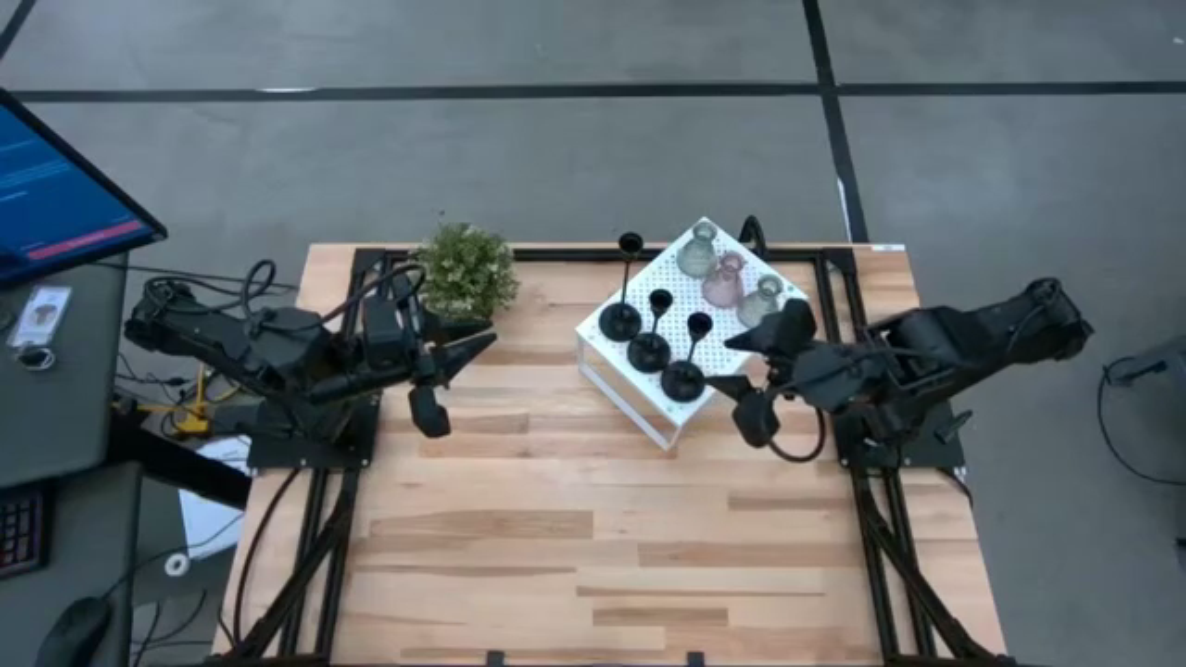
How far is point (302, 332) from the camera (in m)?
0.538
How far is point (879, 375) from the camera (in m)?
0.574
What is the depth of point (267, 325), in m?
0.546
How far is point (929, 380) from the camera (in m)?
0.569
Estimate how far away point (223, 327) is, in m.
0.653
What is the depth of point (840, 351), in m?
0.560
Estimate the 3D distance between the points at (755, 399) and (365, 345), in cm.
40.6
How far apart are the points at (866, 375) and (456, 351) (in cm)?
40.2
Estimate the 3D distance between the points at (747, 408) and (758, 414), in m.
0.013
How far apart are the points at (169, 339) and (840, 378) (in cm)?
80.6
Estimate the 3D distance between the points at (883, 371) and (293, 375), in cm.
57.0
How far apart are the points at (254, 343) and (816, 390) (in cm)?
52.6
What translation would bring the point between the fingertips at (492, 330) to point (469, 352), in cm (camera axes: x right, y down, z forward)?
-2.2, 2.4, -1.0
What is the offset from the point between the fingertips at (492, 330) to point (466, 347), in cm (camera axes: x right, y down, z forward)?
-2.4, 1.8, -1.8
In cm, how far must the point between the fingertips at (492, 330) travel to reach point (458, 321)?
3.7
